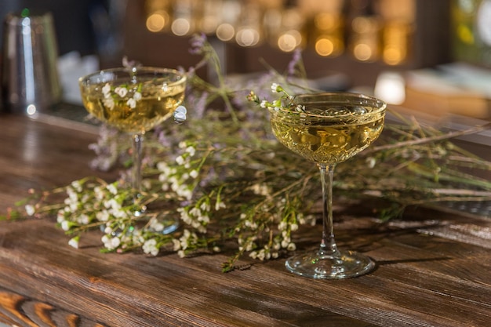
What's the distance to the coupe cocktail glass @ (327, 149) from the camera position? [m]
0.946 meters

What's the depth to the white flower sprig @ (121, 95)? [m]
1.048 meters

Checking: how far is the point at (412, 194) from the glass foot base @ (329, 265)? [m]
0.181 meters

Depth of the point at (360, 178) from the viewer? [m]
1.155 meters

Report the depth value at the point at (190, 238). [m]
1.037 meters

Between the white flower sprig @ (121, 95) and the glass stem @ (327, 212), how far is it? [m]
0.211 meters

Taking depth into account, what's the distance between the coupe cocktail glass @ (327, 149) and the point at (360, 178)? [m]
0.216 meters

